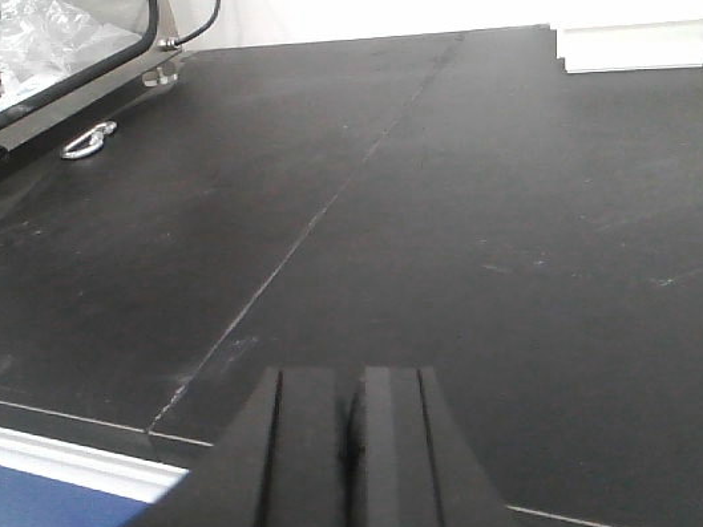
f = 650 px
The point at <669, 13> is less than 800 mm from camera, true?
Yes
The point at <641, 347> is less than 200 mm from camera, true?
No
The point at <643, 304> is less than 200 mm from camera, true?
No
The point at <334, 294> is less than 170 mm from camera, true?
No
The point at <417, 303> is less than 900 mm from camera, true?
Yes
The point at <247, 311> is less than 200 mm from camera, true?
No
